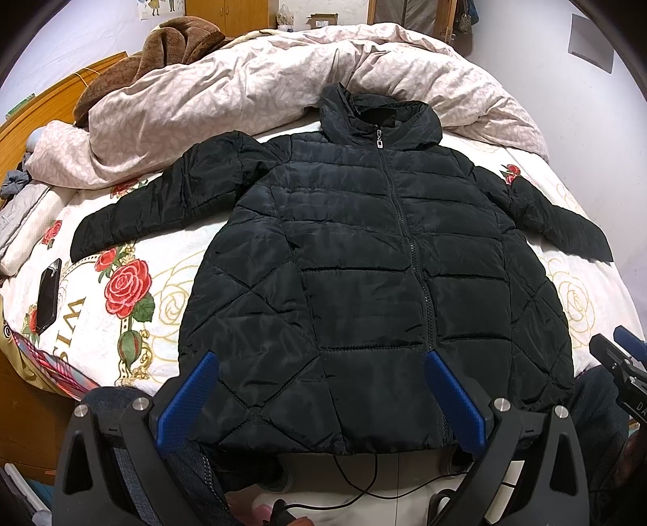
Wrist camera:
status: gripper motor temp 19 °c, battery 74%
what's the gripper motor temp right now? 19 °c
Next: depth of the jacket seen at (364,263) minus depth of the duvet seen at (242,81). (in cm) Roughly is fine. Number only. -13
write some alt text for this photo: black puffer jacket laid out on a floral bed with blue-padded grippers in front of it.
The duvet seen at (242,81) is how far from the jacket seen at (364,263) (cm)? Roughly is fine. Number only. 49
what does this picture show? it shows a dark zip-up padded jacket lying with its sleeves spread on a bed, with a pair of grippers at the near edge.
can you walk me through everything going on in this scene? a black quilted jacket is spread out flat on a bed with a white, rose-patterned sheet, and a phone lies to its left. a bunched-up pale pink duvet and a brown blanket are pushed to the far side of the bed. two dark grippers with blue pads reach in from the bottom, and someone's legs are partly visible there too.
